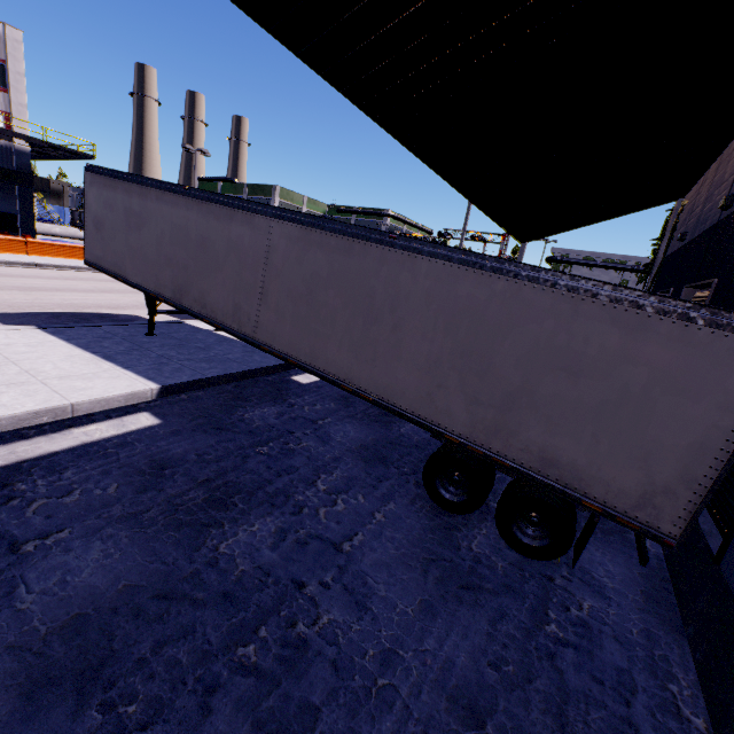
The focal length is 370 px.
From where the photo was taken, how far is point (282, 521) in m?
5.12

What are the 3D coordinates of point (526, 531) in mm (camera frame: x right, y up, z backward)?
(2442, -2512, -5602)

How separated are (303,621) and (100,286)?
20.6 metres

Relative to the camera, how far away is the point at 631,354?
4.47m

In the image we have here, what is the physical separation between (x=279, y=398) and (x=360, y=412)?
2.02 meters

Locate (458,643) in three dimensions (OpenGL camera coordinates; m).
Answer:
(0.99, -3.01, -3.99)

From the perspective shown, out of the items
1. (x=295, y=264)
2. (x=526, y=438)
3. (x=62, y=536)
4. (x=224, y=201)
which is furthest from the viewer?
(x=224, y=201)

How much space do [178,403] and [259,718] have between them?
5.89 meters

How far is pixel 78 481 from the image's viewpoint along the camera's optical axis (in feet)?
16.4

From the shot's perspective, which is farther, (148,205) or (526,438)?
(148,205)

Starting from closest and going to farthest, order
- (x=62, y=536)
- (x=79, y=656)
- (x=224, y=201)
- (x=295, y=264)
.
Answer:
(x=79, y=656) < (x=62, y=536) < (x=295, y=264) < (x=224, y=201)

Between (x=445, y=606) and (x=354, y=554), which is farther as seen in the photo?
(x=354, y=554)

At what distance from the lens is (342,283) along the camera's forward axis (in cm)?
650

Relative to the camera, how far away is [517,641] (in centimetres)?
417

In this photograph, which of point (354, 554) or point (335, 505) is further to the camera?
point (335, 505)

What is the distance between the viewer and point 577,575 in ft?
17.7

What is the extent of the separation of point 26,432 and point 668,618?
969 cm

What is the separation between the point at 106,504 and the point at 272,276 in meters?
4.66

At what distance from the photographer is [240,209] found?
7512mm

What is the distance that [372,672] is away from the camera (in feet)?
11.6

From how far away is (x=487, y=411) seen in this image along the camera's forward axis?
547cm

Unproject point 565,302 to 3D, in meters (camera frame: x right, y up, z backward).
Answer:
(2.58, 0.84, -4.75)

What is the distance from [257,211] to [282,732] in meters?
7.56
